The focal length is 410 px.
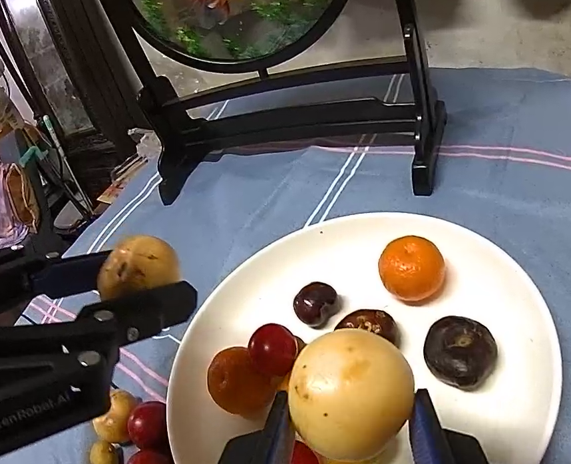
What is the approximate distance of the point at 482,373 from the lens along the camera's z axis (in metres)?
0.200

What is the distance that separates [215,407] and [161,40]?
0.411m

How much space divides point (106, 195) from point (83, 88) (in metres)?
0.442

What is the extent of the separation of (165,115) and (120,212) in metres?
0.146

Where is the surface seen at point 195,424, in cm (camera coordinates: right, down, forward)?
(-6.5, 12.6, 25.0)

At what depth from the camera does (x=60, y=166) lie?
186.6cm

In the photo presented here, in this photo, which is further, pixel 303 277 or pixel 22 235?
pixel 22 235

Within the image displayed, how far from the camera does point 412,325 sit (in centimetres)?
26.1

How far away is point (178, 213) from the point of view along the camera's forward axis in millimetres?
499

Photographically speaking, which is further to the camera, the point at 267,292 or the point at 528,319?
the point at 267,292

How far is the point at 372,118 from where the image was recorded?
41.9cm

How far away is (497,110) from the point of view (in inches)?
15.98

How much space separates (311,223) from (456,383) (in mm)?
220

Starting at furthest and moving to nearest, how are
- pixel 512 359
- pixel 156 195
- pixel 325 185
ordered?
pixel 156 195 → pixel 325 185 → pixel 512 359

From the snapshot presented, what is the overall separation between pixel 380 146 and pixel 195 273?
24.3 cm

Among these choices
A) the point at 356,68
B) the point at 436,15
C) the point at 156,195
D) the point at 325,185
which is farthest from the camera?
the point at 436,15

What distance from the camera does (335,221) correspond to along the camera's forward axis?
12.91 inches

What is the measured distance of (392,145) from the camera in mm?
444

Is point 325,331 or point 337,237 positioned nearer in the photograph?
point 325,331

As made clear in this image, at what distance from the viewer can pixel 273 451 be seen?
0.087 meters

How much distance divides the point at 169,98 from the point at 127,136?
3.656ft

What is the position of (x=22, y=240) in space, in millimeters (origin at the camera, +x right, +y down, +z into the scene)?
(-1326, -16, 1746)

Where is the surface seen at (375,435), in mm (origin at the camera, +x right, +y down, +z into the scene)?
(22, 52, 93)
